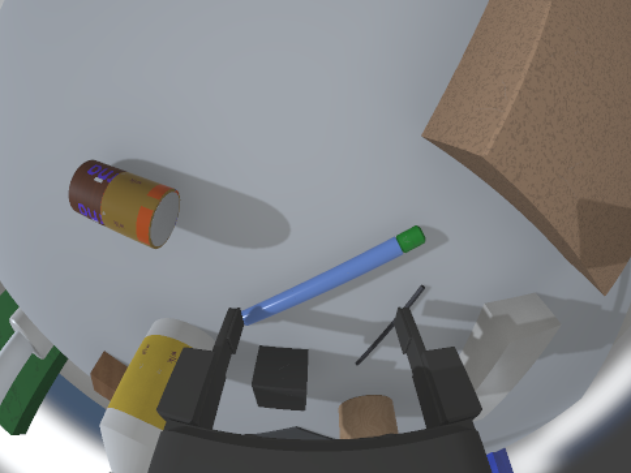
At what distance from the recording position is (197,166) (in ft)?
0.307

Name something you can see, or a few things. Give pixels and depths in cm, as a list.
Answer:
- cube (280, 378): 12.3 cm
- battery (125, 202): 7.6 cm
- cylinder (366, 417): 15.6 cm
- bottle (142, 399): 8.6 cm
- block (506, 345): 10.0 cm
- pen (337, 275): 10.8 cm

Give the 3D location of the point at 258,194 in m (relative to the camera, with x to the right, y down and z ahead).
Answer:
(-0.023, -0.017, 0.100)

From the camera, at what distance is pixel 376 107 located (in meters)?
0.083

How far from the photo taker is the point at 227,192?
99 mm

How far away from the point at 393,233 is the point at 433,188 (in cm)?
2.7

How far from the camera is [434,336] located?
140 millimetres

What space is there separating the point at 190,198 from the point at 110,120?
0.193ft

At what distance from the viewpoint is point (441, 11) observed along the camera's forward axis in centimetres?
6.1

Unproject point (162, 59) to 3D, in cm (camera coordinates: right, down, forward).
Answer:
(-6.2, -7.2, 7.1)

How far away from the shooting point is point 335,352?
0.146m

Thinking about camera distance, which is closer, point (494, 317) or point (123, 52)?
point (123, 52)

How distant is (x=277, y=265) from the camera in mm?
115

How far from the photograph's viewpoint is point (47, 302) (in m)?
0.150

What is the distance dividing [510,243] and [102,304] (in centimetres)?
27.1

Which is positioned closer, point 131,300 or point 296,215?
point 296,215

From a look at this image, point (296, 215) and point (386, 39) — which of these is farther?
point (296, 215)

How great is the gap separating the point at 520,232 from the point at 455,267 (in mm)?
44
